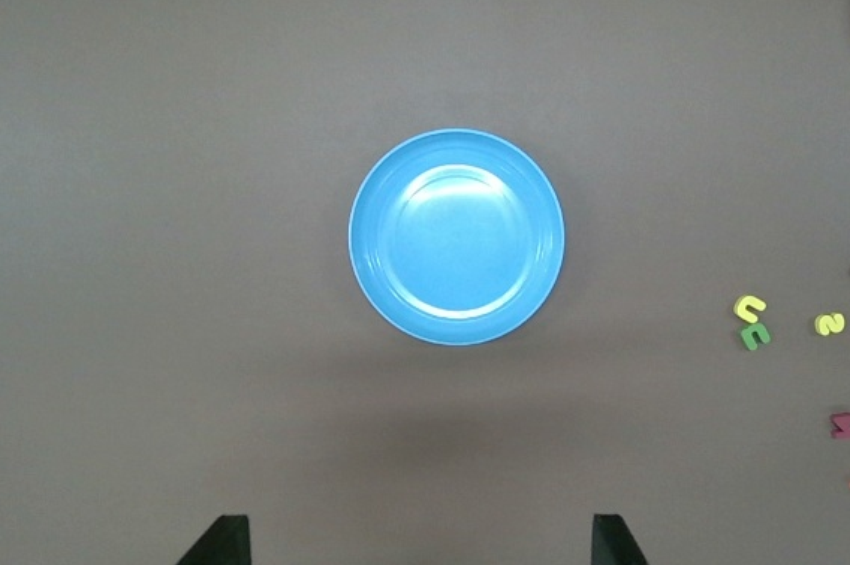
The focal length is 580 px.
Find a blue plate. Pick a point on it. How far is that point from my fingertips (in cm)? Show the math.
Where the fingertips would meet: at (423, 527), depth ≈ 16.4 cm
Blue plate: at (457, 235), depth ≈ 54.7 cm
Ahead = object depth - fingertip depth = 54.7 - 16.4 = 38.3 cm
Right of the fingertips ≈ 0.8 cm
Down from the fingertips ≈ -13.1 cm
Total distance = √(ahead² + right² + down²) = √(38.3² + 0.8² + (-13.1)²) = 40.5 cm
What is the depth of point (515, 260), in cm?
54.8
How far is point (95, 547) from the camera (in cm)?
60.8
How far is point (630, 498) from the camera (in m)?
0.592
